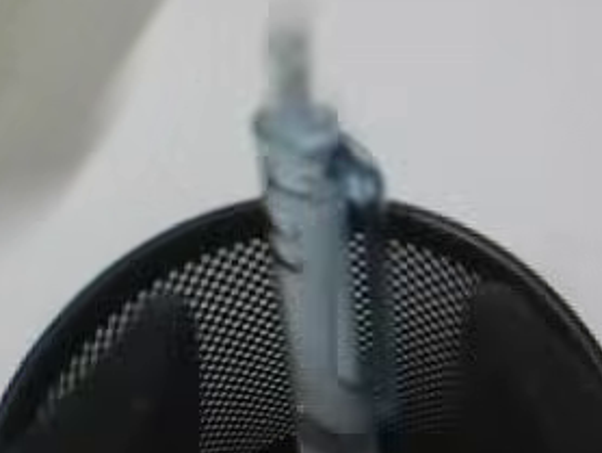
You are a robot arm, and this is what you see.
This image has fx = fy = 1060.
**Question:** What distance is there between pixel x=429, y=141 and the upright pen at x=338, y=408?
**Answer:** 14.9cm

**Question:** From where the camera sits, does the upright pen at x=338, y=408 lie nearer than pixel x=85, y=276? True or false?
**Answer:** true

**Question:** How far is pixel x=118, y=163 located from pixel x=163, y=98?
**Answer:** 2.4cm

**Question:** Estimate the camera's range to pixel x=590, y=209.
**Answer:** 25.2cm

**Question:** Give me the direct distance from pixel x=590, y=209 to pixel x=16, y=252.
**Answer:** 14.2cm

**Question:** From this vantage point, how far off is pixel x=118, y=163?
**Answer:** 28.3cm

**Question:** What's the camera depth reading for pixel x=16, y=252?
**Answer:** 27.2cm

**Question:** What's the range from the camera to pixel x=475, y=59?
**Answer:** 28.4cm

